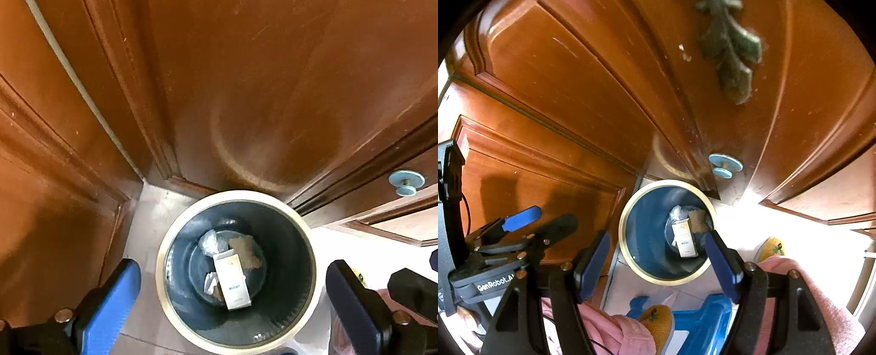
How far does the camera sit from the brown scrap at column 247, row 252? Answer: About 53 centimeters.
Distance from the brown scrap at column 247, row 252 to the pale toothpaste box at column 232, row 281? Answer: About 7 centimeters.
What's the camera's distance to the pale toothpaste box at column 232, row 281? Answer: About 50 centimeters.
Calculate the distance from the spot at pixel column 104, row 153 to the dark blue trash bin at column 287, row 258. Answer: About 35 centimeters.
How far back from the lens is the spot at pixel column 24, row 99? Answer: About 16 centimeters.
